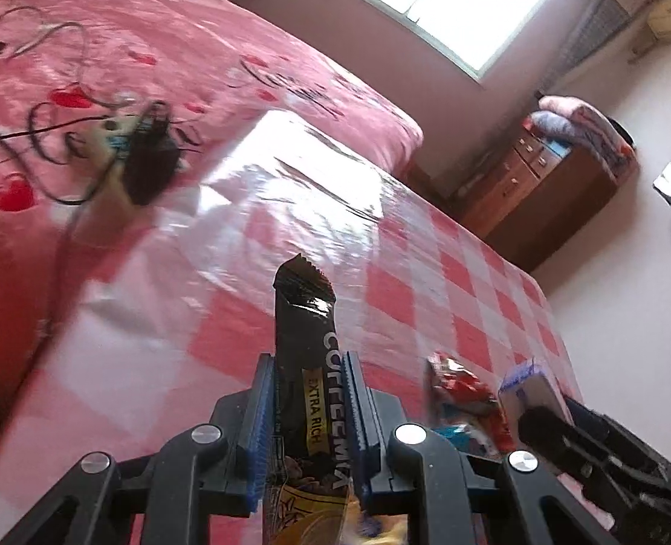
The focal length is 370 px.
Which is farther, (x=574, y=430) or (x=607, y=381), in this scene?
(x=607, y=381)

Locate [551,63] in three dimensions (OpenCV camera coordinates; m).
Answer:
(1.487, -1.391, 1.899)

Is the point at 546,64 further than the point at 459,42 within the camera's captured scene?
No

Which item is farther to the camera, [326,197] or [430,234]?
[430,234]

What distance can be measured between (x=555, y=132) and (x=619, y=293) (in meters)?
0.838

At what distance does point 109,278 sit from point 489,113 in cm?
267.4

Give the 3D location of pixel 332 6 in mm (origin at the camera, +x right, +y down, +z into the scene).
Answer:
(16, -1925, 2194)

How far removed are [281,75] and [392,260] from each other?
0.773 metres

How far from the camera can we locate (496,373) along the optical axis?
35.1 cm

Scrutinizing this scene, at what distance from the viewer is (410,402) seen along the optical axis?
0.829 feet

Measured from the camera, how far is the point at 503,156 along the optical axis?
6.993 ft

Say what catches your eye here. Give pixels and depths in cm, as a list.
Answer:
- checked table (224,336): 20.2 cm
- upright coffee-mix sachet (312,390): 10.9 cm

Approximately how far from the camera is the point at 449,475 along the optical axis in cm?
6.5

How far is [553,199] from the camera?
1.411 meters

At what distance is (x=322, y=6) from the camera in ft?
7.239

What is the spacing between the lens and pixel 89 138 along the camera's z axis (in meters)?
0.346

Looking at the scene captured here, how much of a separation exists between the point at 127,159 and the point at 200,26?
90.1cm

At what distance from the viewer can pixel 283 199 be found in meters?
0.330
